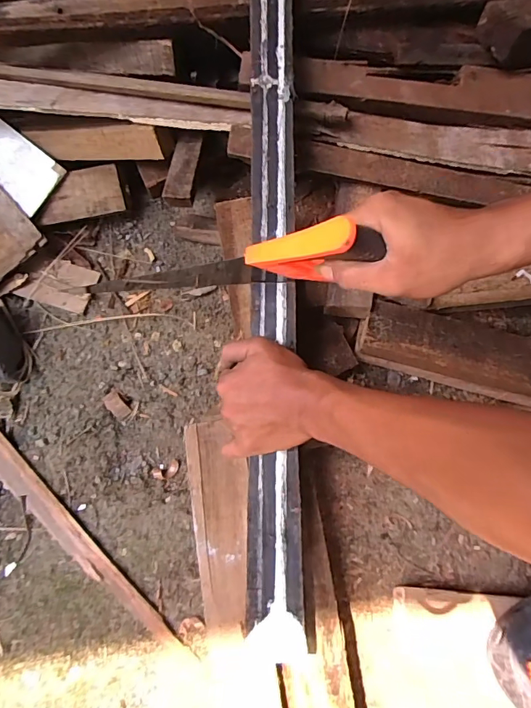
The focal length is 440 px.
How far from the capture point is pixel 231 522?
0.470 metres

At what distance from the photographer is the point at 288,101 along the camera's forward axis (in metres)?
0.444

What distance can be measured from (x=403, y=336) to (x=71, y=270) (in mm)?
449

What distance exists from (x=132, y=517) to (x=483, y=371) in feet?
1.432

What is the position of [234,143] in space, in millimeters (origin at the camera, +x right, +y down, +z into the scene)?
(-36, -247, 492)

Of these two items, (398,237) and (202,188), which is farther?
(202,188)

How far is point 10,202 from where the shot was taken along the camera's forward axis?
56.9 cm

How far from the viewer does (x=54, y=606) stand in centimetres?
52.7

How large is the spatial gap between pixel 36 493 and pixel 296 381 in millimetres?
369

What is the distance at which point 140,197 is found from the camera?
2.054 ft

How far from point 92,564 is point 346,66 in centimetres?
66.2

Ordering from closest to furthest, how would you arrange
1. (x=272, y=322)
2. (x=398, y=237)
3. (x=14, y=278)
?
(x=398, y=237), (x=272, y=322), (x=14, y=278)

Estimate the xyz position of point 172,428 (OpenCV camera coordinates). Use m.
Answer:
(-0.117, 0.092, 0.573)

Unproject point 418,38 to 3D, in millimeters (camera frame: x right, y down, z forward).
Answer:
(200, -412, 531)

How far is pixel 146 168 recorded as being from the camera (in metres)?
0.567

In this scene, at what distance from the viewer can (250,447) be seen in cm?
41.0

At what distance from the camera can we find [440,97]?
516mm

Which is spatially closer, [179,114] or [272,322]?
[272,322]

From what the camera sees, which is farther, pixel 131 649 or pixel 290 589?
pixel 131 649

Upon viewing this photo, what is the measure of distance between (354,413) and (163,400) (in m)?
0.326

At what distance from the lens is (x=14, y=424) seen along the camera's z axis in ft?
1.911

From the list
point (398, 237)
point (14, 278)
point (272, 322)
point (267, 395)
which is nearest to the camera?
point (398, 237)

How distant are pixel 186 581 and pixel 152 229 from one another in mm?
448
